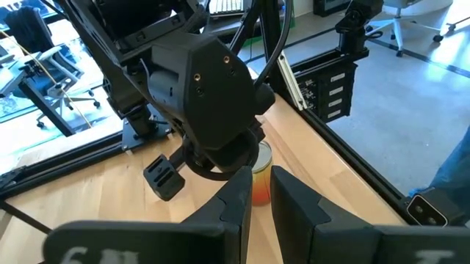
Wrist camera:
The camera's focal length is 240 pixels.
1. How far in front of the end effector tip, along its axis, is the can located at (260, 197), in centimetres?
approx. 23.0 centimetres
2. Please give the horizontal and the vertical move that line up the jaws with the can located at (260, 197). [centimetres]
right 2.7 centimetres and down 17.2 centimetres
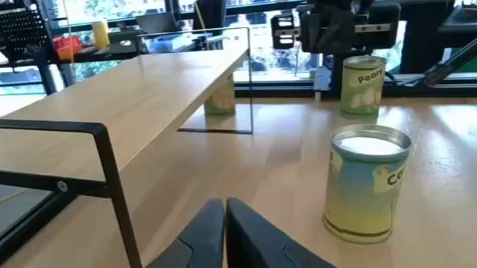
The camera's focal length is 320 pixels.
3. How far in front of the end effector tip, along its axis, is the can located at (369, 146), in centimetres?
approx. 18.6 centimetres
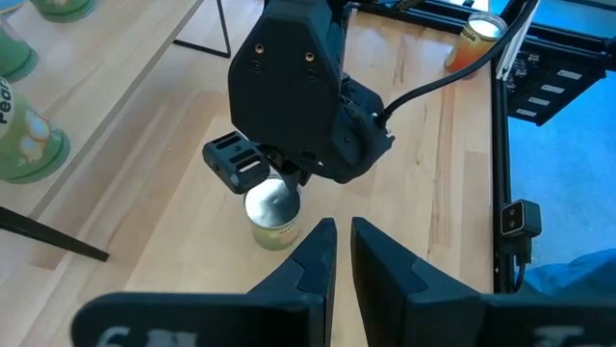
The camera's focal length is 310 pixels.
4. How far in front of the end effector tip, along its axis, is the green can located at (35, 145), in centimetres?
approx. 17.1 centimetres
